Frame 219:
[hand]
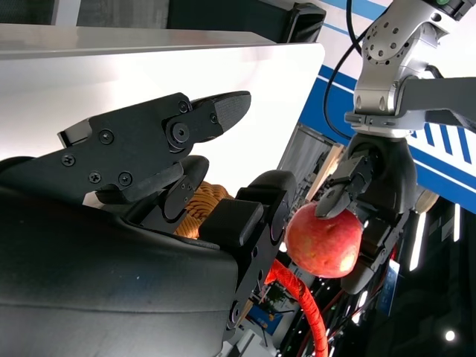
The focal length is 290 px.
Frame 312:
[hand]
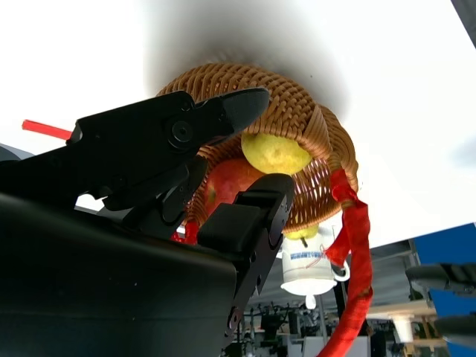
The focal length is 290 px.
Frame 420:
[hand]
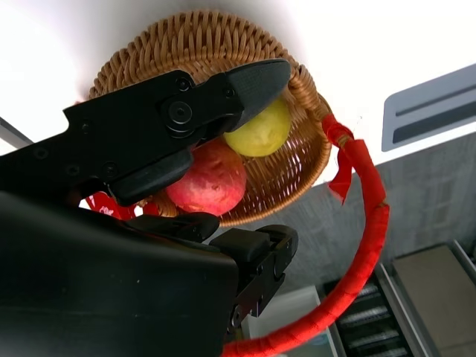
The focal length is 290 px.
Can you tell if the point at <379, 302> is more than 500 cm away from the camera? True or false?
false
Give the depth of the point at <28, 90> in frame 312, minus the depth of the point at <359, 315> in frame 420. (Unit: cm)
-191.9
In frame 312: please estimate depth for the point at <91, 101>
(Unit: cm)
26.1
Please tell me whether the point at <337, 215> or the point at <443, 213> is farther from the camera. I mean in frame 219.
point at <443, 213>
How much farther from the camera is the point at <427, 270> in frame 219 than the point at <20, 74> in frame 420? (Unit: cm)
402.5
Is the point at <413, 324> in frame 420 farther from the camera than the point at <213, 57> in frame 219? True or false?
true
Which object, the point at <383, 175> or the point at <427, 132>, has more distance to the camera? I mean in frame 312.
point at <383, 175>
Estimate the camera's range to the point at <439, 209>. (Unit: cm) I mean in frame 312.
56.8
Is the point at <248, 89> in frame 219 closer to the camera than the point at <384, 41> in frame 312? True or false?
false
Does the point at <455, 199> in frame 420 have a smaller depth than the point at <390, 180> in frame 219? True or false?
false
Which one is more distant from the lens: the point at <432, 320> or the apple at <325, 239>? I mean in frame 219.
point at <432, 320>
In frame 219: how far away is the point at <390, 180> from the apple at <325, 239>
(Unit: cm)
9.5
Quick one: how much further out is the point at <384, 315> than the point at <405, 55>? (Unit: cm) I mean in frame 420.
184.2
